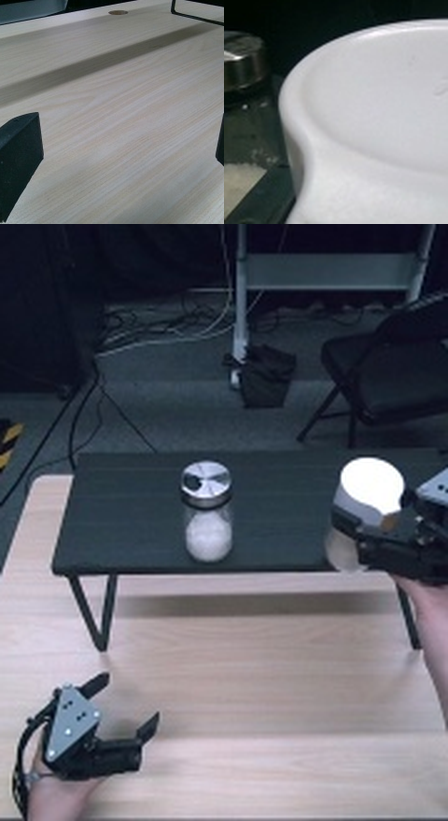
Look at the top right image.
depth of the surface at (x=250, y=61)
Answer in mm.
About 186 millimeters
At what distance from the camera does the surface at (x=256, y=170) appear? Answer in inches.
About 7.9 inches
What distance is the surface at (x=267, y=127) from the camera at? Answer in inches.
About 7.9 inches
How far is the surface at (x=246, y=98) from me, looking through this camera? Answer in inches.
About 7.4 inches
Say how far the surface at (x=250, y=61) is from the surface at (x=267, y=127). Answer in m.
About 0.032 meters
